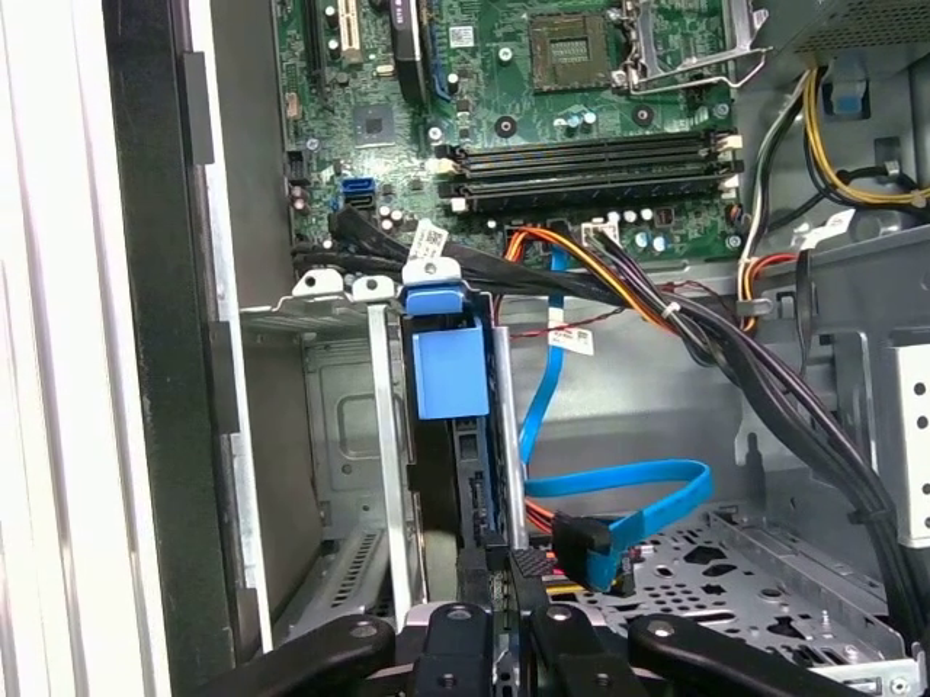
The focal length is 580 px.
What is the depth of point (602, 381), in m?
0.33
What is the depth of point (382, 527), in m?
0.32
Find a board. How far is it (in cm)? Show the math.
Position in the image: (470, 29)
Edges: (285, 130), (680, 130)
Size in pixels = 680 - 285 = 395 px
Real size ≈ 21.5 cm
Distance from the camera = focal length · real size / size in pixels = 580 · 21.5 / 395 = 31.6 cm
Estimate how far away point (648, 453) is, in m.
0.33
